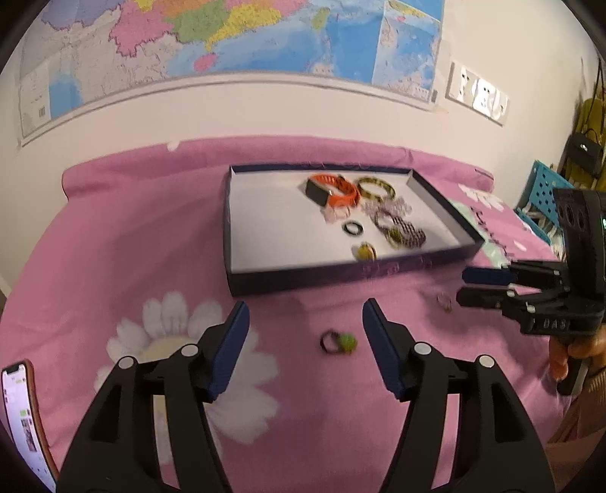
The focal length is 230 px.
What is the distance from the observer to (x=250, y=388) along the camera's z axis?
127 millimetres

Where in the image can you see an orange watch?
(335,189)

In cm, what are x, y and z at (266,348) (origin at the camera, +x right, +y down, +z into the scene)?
(-2.7, 7.2, 15.1)

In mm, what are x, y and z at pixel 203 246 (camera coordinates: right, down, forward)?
(-99, 1, 212)

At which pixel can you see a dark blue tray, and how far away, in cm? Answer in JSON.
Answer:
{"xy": [340, 275], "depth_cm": 18.9}

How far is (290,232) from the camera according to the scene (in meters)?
0.240

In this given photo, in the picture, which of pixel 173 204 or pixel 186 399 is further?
pixel 173 204

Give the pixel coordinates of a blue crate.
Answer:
[542,197]

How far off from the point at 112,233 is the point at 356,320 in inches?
10.99

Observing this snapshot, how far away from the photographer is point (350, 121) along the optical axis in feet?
1.207

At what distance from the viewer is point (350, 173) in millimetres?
333

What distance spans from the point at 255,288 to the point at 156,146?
0.317 m

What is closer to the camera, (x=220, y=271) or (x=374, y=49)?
(x=220, y=271)

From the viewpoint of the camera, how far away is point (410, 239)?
0.251 metres

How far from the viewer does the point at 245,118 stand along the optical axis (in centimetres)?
33.0

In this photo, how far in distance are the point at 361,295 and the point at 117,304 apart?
0.216m

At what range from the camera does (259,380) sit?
0.434ft

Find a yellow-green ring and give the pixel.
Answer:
(364,251)

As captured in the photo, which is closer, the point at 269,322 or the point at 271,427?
the point at 271,427

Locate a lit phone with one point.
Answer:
(19,416)

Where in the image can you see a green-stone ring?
(338, 342)

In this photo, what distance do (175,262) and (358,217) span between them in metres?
0.208

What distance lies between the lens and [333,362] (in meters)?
0.148
